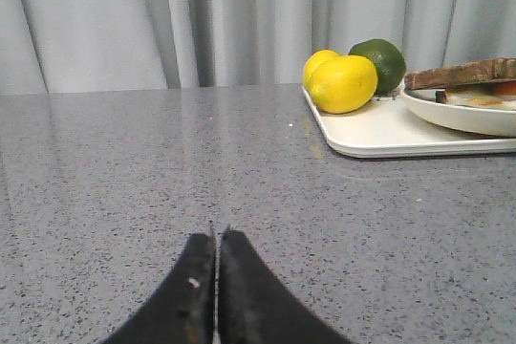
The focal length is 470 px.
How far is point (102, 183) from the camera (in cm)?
40.3
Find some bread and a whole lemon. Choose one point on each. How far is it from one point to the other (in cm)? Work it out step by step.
Bread: pixel (494, 70), depth: about 41.8 cm
Whole lemon: pixel (343, 83), depth: about 49.9 cm
Gap across the image: about 11.1 cm
Depth gap = 49.9 - 41.8 = 8.1 cm
Straight-line distance = sqrt(gap across the image^2 + depth gap^2) = sqrt(11.1^2 + 8.1^2) = 13.7 cm
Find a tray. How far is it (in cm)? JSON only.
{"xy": [381, 129], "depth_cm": 47.3}
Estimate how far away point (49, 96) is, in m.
0.726
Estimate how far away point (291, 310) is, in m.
0.079
